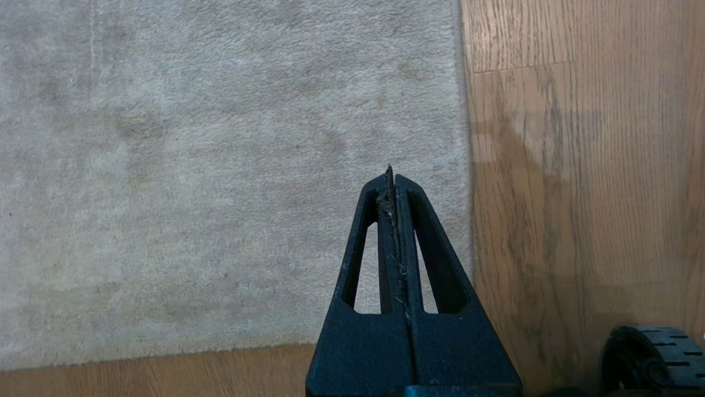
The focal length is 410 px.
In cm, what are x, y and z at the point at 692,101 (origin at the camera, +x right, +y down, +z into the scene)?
(43.3, -12.3, 50.7)

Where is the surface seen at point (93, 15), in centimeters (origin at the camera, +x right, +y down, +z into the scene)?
(-33.8, -23.9, 53.1)

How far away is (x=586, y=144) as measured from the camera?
0.52m

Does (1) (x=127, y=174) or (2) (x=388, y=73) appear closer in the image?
(2) (x=388, y=73)

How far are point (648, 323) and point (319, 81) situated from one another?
0.56 metres

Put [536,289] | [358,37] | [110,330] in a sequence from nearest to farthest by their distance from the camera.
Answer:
[358,37]
[536,289]
[110,330]

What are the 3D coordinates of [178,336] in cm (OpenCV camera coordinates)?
(-25.6, 20.4, 58.7)

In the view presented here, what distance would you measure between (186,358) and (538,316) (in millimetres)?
517

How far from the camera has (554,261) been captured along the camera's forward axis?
545 millimetres

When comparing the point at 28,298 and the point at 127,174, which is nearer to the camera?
the point at 127,174

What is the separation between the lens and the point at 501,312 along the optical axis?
559mm

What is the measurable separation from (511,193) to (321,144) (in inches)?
10.36

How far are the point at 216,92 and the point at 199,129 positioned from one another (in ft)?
0.18

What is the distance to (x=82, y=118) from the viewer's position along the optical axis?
1.805 feet

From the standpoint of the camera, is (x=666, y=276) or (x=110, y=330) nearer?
(x=666, y=276)

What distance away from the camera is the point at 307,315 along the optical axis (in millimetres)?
565

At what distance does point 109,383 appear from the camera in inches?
23.93

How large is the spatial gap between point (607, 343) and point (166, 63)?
71.2 cm

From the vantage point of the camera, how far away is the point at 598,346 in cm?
55.6

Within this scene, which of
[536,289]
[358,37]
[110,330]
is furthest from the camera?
[110,330]

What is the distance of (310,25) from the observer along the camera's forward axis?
1.694 feet

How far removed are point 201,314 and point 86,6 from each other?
1.444 ft

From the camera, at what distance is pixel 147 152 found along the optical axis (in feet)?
1.81
